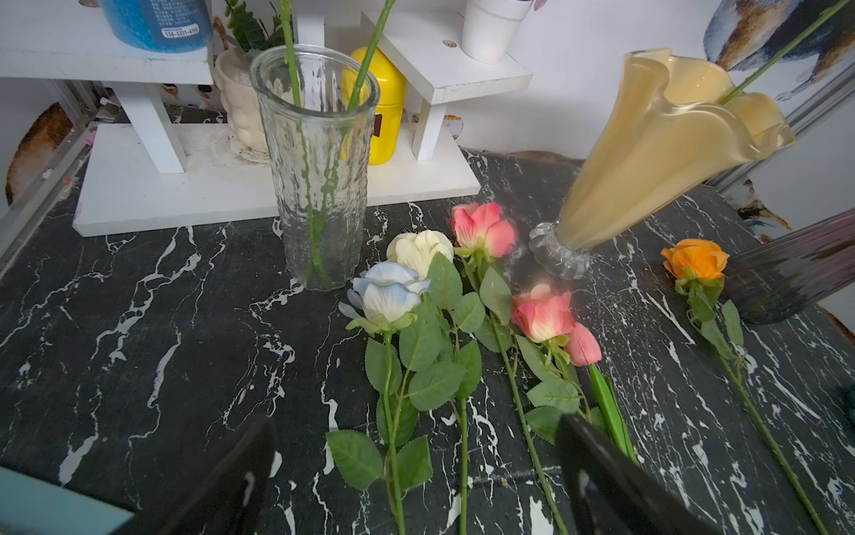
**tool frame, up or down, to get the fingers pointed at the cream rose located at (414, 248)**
Down.

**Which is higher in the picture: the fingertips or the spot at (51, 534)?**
The fingertips.

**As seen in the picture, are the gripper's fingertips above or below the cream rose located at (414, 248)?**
Below.

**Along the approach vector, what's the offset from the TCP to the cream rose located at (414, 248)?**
Around 23.1 cm.

